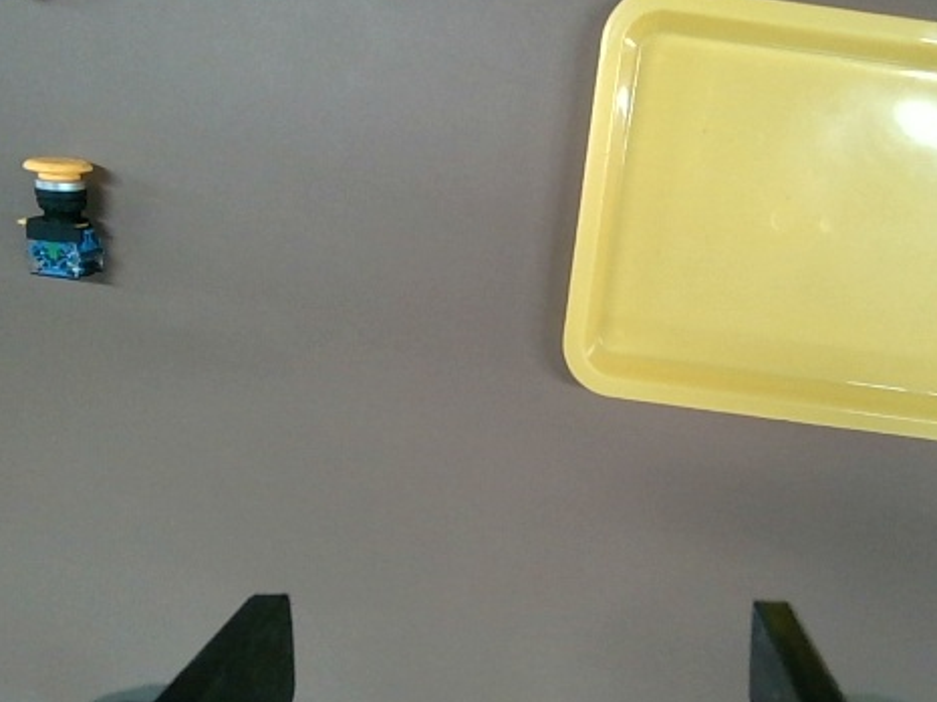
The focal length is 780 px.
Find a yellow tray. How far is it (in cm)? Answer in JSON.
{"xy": [843, 206], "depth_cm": 52.8}
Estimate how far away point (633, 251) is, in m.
0.538
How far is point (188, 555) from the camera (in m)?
0.602
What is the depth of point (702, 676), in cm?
61.0
